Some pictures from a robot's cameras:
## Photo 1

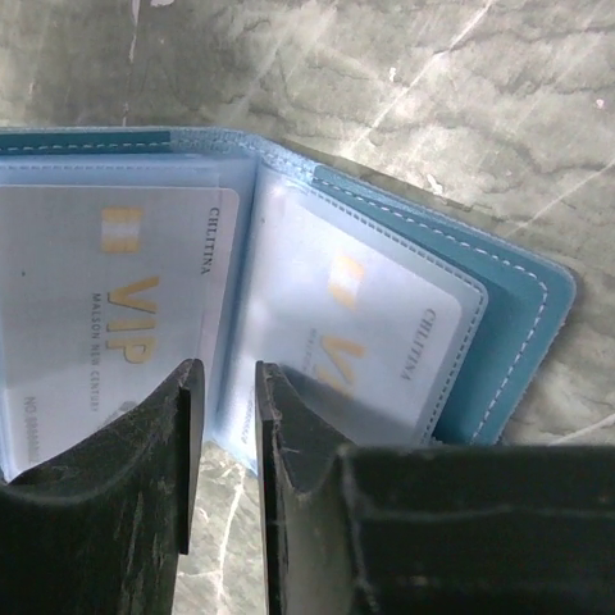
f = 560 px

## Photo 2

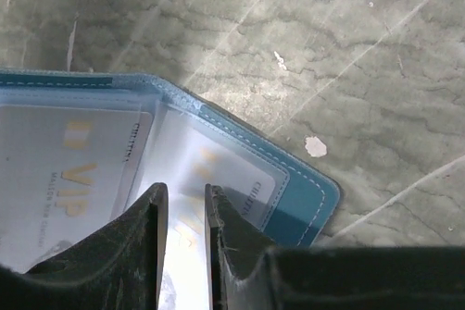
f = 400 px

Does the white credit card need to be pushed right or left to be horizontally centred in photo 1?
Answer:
right
